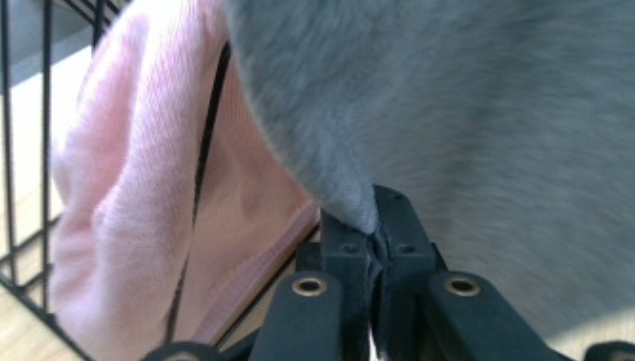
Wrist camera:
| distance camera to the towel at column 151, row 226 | 127 millimetres. |
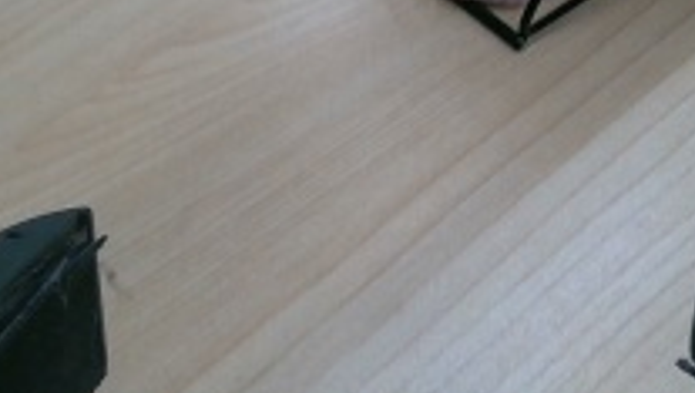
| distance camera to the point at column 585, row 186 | 205 millimetres. |
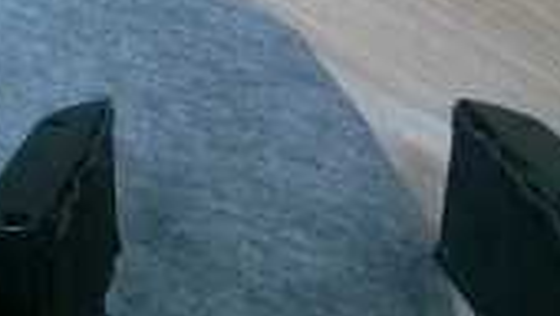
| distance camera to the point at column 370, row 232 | 116 millimetres. |
